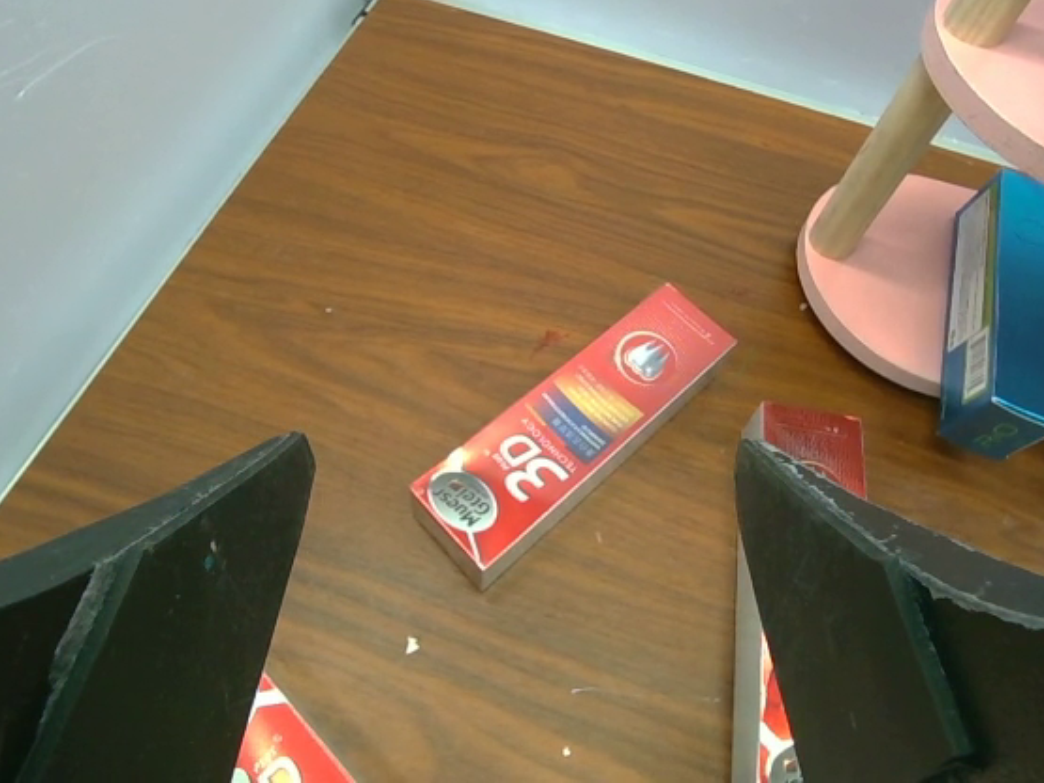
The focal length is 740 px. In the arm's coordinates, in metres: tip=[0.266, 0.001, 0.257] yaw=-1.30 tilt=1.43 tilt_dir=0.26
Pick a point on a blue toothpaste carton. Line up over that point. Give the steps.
Blue toothpaste carton: pixel (1003, 358)
Going straight down, the gripper lands at: (491, 668)
Error right in the picture ≈ 0.266 m
Error up in the picture ≈ 0.144 m
Picture right, in the arm's axes = (cos(yaw), sin(yaw)) = (cos(-1.30), sin(-1.30)) = (0.267, -0.964)
Picture up, in the arm's axes = (-sin(yaw), cos(yaw)) = (0.964, 0.267)
Move = error right × picture right + error up × picture up = 0.266 × (0.267, -0.964) + 0.144 × (0.964, 0.267) = (0.210, -0.218) m
New position = tip + move = (0.266, 0.001) + (0.210, -0.218) = (0.476, -0.217) m
Distance to move = √(0.210² + (-0.218)²) = 0.303 m
Lined up already (within 0.02 m)? 0.303 ≥ 0.02, so no
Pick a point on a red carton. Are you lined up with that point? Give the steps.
Red carton: pixel (518, 477)
Going straight down, the gripper lands at: (491, 668)
Error right in the picture ≈ 0.008 m
Error up in the picture ≈ 0.083 m
Picture right, in the arm's axes = (cos(yaw), sin(yaw)) = (cos(-1.30), sin(-1.30)) = (0.267, -0.964)
Picture up, in the arm's axes = (-sin(yaw), cos(yaw)) = (0.964, 0.267)
Move = error right × picture right + error up × picture up = 0.008 × (0.267, -0.964) + 0.083 × (0.964, 0.267) = (0.082, 0.014) m
New position = tip + move = (0.266, 0.001) + (0.082, 0.014) = (0.348, 0.015) m
Distance to move = √(0.082² + 0.014²) = 0.083 m
Lined up (within 0.02 m)? 0.083 ≥ 0.02, so no
